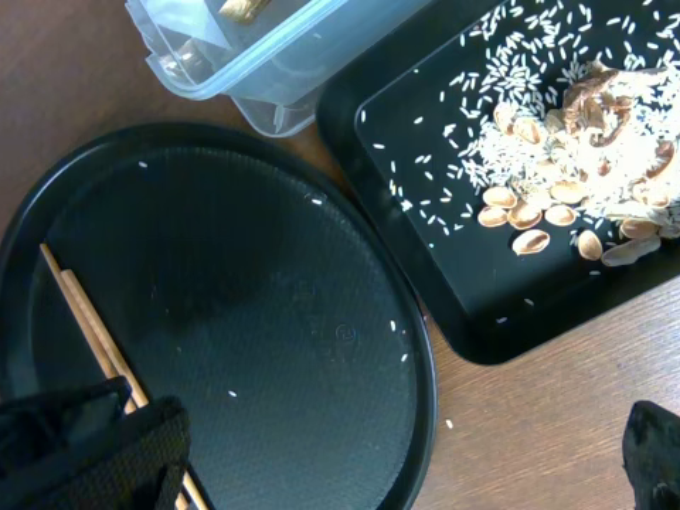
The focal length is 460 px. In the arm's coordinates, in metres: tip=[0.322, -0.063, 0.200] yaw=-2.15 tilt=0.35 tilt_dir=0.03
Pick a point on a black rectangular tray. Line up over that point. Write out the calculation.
Black rectangular tray: pixel (479, 284)
Spot straight below the gripper: (472, 265)
Offset right in the image ~ 0.005 m
Offset up in the image ~ -0.012 m
Image right, in the arm's axes = (cos(yaw), sin(yaw)) = (cos(-2.15), sin(-2.15)) = (-0.547, -0.837)
Image up, in the arm's axes = (-sin(yaw), cos(yaw)) = (0.837, -0.547)
Move = offset right * image right + offset up * image up = 0.005 * (-0.547, -0.837) + (-0.012) * (0.837, -0.547) = (-0.013, 0.002) m
Target = tip + move = (0.322, -0.063) + (-0.013, 0.002) = (0.309, -0.061) m
Length of the move = sqrt((-0.013)**2 + 0.002**2) = 0.013 m
Already lined up (within 0.02 m)? 0.013 < 0.02, so yes
